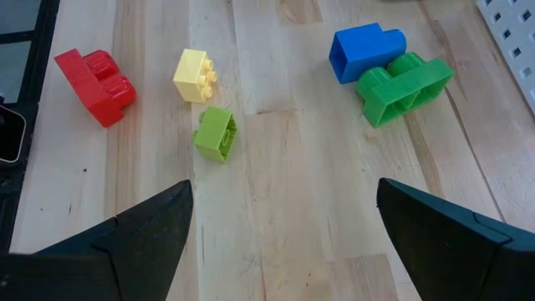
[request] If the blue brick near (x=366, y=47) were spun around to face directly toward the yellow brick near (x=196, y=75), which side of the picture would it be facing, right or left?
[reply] Left
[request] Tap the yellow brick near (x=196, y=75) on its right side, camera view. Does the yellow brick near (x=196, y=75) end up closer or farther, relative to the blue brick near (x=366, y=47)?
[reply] Farther
